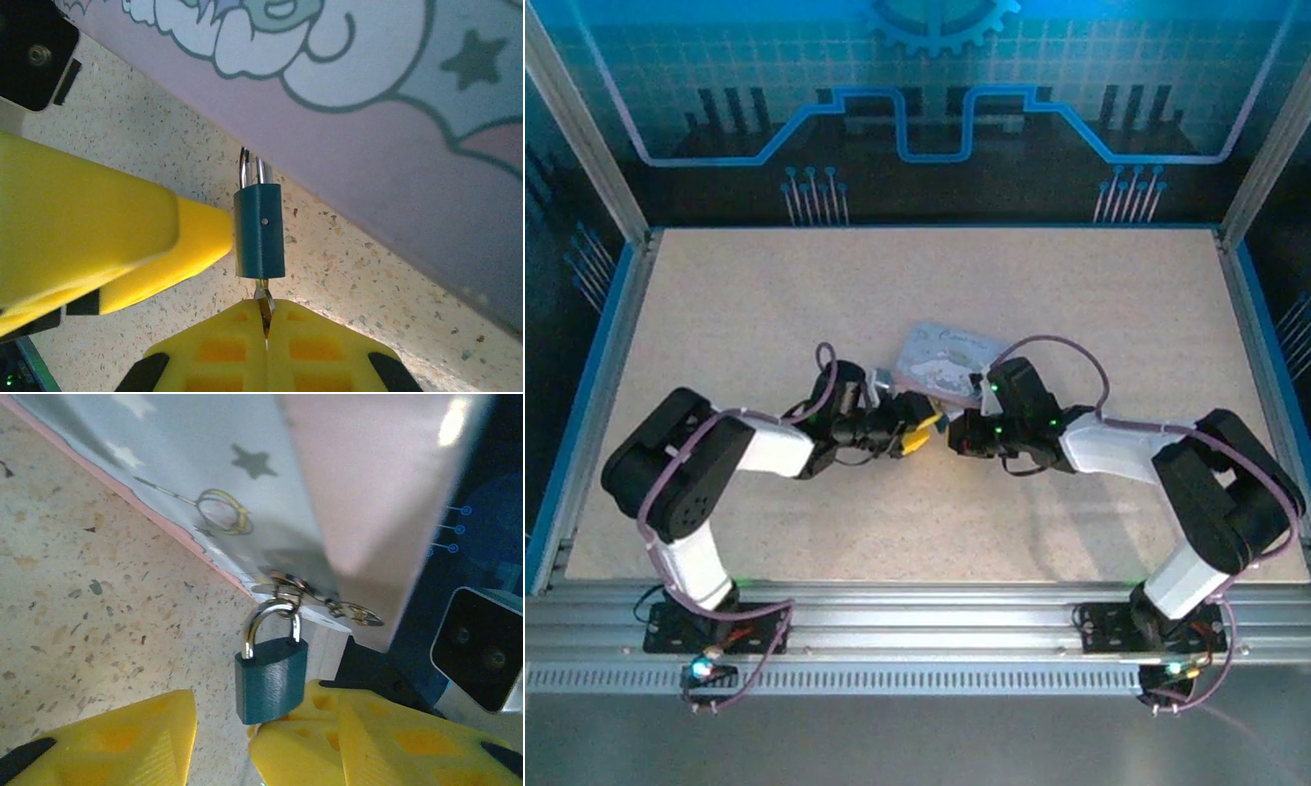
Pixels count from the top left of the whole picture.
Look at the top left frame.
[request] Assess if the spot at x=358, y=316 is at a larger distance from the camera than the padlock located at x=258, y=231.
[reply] yes
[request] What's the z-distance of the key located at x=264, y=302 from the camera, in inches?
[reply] Approximately 3.4 in.
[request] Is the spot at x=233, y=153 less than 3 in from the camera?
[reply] no
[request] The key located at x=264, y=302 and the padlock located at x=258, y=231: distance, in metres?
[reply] That's roughly 0.021 m.
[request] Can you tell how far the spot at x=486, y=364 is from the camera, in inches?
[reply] Around 3.7 in.
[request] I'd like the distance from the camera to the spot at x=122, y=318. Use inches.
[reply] The depth is 9.0 in.
